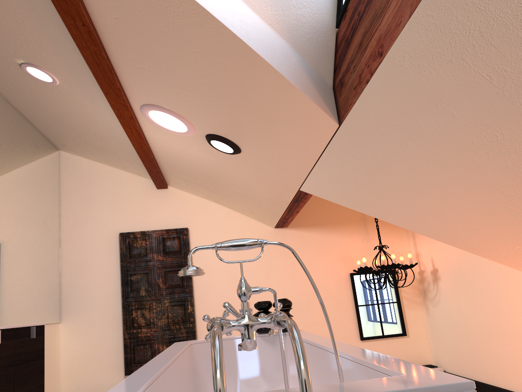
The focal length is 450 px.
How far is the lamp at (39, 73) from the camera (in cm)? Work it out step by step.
Edges: (20, 63), (58, 84)
Real span ≈ 25.7 cm
Apparent span = √((58 − 20)² + (84 − 63)²) = 43 px
Depth = focal length × real span / apparent span = 450 × 25.7 / 43 = 269.0 cm
